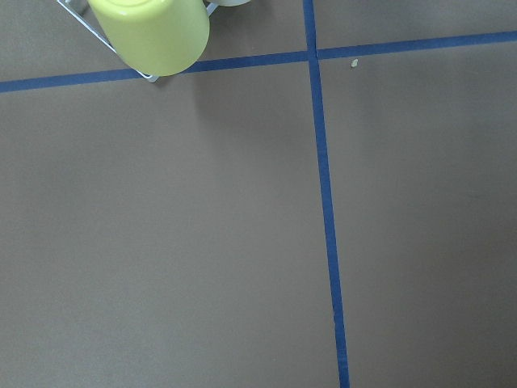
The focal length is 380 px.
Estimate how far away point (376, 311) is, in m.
0.374
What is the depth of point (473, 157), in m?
0.369
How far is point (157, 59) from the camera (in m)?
0.258
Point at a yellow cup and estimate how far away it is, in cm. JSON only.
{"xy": [158, 36], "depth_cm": 22.9}
